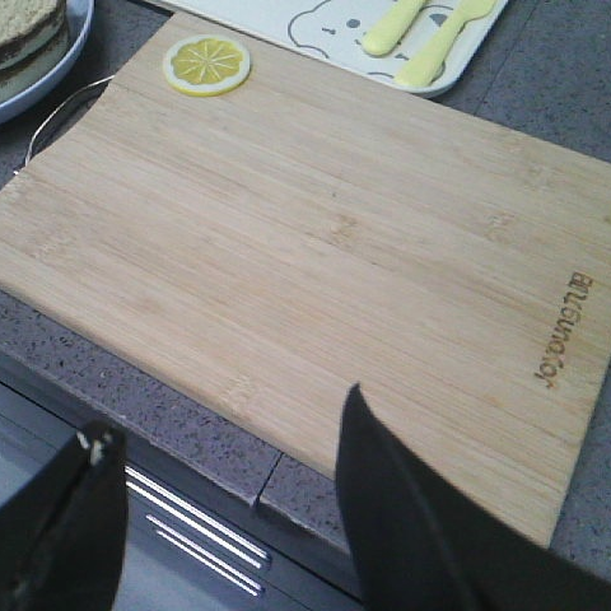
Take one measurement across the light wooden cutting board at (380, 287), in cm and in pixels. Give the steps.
Real size: about 32.6 cm
Endpoints: (29, 164), (605, 367)
Apparent size = sqrt((605 - 29)^2 + (367 - 164)^2) = 611 px
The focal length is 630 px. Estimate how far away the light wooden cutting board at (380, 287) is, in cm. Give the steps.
Distance = focal length * real size / apparent size = 630 * 32.6 / 611 = 33.6 cm
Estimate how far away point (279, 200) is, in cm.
35.8
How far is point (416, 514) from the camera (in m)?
0.078
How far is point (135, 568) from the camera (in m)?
1.056
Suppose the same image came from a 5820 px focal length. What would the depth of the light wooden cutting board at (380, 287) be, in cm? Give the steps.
Distance = focal length * real size / apparent size = 5820 * 32.6 / 611 = 310.5 cm
